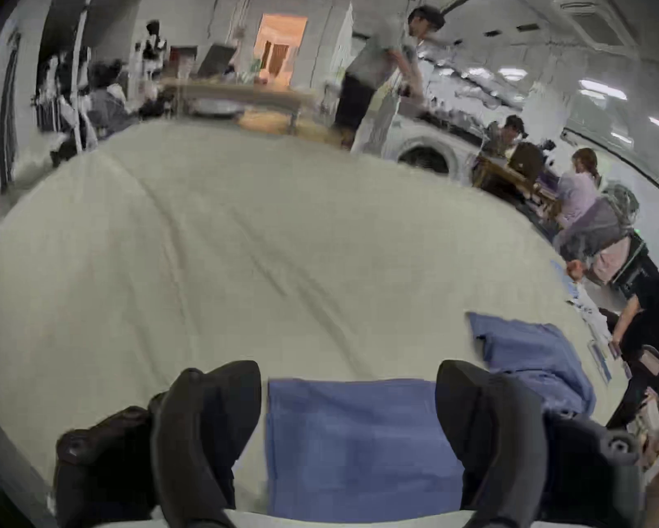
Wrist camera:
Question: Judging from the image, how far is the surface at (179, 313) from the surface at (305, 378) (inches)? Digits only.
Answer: 6.0

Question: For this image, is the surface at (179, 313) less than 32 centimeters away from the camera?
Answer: Yes.

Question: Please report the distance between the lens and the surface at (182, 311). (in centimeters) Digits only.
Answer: 22.6

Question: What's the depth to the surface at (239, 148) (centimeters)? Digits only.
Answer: 60.2

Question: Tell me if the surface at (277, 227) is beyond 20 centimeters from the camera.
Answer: Yes.

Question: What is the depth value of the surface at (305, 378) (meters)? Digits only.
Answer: 0.214

